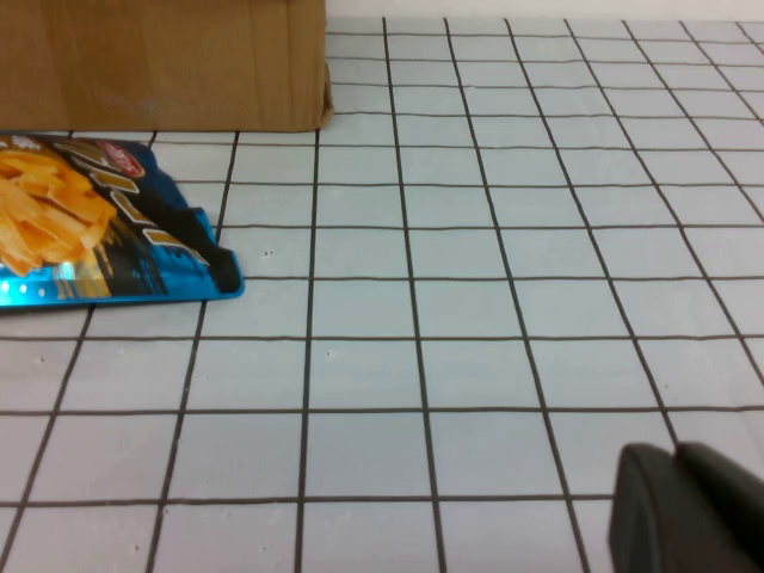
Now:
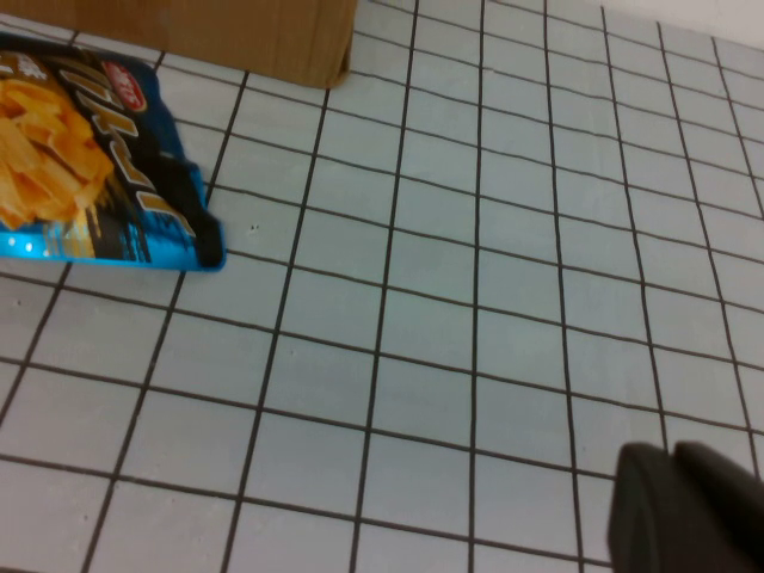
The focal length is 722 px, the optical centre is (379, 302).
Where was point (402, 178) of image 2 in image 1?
[407, 186]
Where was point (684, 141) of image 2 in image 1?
[680, 104]
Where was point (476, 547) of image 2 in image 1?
[575, 503]
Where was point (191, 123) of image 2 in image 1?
[191, 181]
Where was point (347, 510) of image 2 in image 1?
[422, 491]
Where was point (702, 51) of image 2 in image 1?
[674, 33]
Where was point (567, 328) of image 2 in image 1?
[613, 280]
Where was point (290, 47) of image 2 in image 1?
[271, 93]
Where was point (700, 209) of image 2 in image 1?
[716, 155]
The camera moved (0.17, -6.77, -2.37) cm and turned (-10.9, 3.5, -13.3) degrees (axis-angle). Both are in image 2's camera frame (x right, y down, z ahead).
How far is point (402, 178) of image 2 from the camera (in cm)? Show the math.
In image 1: (407, 186)
Lens distortion: small
With the camera's turn undone = (407, 186) rotated by (10.9, -3.5, 13.3) degrees = (407, 45)
Shift in y = 45 − 178 = -133 px
Pixels from centre = 45 − 302 = -257 px
Depth = (focal length × move down − pixels from centre × move ahead) / shift = (722 × (-6.77) − (-257) × (-2.37)) / (-133) = (-4887.94 − 609.09) / (-133) = -5497.03 / (-133) = 41.3 cm
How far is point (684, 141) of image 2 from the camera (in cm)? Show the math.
In image 1: (680, 104)
Lens distortion: small
With the camera's turn undone = (680, 104) rotated by (10.9, -3.5, 13.3) degrees = (701, 30)
Shift in y = 30 − 141 = -111 px
Pixels from centre = 30 − 302 = -272 px
Depth = (focal length × move down − pixels from centre × move ahead) / shift = (722 × (-6.77) − (-272) × (-2.37)) / (-111) = (-4887.94 − 644.64) / (-111) = -5532.58 / (-111) = 49.8 cm
